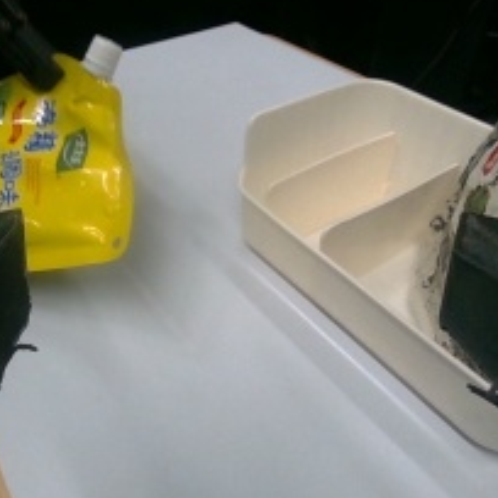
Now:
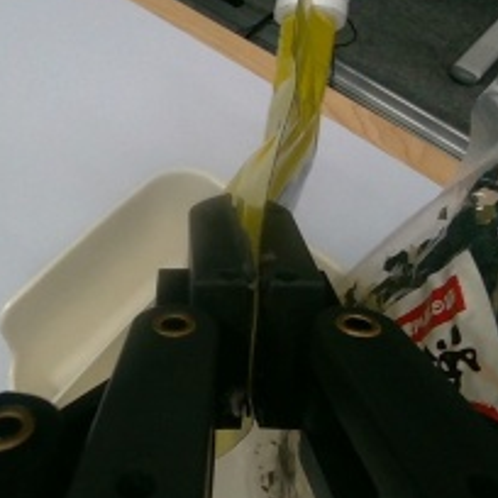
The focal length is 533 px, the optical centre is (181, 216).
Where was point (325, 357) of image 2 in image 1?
on the gripper
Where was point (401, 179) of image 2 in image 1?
out of view
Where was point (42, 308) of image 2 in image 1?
[271, 135]
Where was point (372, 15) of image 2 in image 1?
out of view
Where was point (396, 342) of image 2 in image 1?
on the gripper
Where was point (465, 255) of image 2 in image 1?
out of view
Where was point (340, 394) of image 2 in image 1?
on the gripper
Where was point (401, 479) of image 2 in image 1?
on the gripper
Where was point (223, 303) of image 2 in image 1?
on the gripper
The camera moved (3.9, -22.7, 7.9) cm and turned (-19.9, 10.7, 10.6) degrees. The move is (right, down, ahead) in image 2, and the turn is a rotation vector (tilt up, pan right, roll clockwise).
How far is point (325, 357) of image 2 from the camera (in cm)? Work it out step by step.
Match in image 1: it moves with the camera, so can't triangulate
Depth by eye ≈ 6.8 cm
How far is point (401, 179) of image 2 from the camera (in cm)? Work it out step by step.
Match in image 1: out of view, so can't triangulate
Depth by eye ≈ 38.2 cm
